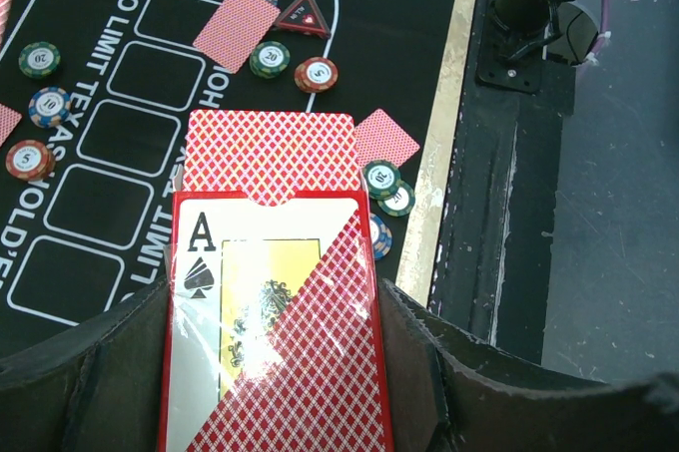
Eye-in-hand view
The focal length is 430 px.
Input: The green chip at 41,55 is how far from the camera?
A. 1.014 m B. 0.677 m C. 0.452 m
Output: C.
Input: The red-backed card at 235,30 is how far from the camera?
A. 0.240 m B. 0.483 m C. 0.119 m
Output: B.
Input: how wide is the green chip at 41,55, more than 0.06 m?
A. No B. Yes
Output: A.
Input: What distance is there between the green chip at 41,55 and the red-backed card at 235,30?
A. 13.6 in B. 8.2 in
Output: B.
